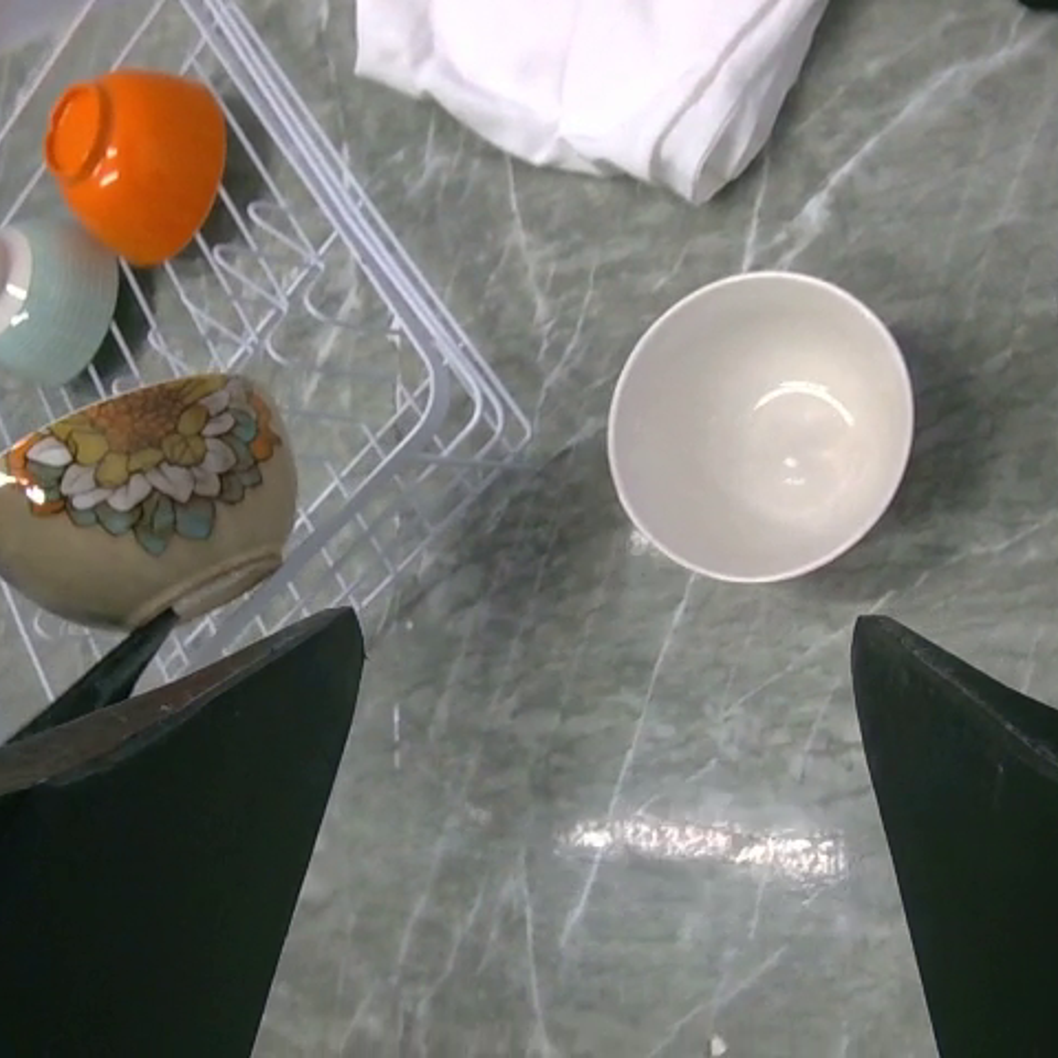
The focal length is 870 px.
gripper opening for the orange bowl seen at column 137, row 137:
0.096 m
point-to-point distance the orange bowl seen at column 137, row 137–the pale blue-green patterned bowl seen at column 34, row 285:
0.119 m
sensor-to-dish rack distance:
0.510 m
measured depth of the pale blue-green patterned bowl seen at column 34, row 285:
0.521 m
